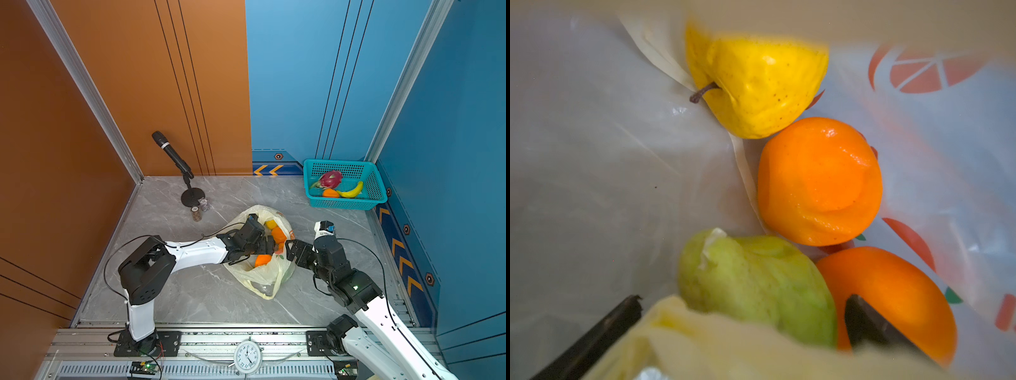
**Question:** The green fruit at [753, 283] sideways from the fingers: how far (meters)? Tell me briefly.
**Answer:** 0.004 metres to the right, more or less.

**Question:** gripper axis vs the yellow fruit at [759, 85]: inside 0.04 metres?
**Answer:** no

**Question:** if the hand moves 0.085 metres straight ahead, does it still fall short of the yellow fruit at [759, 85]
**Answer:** no

